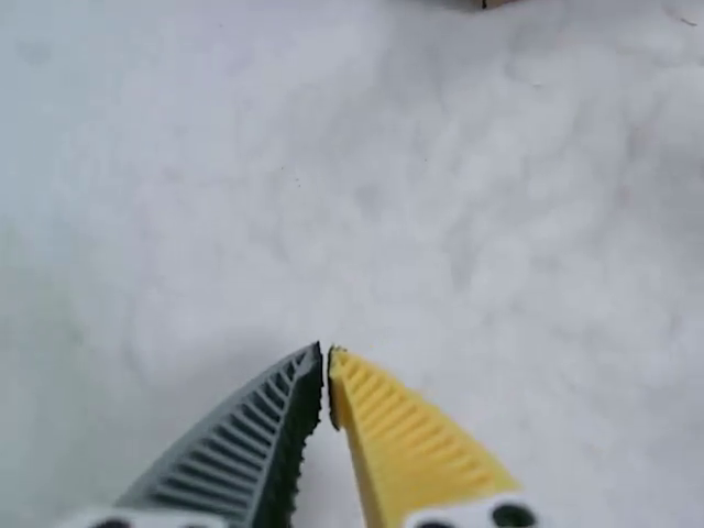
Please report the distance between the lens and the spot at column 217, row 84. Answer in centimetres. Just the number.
19.7
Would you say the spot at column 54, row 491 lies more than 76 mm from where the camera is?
yes
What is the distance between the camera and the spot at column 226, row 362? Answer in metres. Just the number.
0.161
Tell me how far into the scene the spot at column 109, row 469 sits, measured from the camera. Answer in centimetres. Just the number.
15.4
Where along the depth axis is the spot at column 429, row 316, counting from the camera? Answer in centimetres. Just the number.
15.9
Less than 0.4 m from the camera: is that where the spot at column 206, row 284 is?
yes
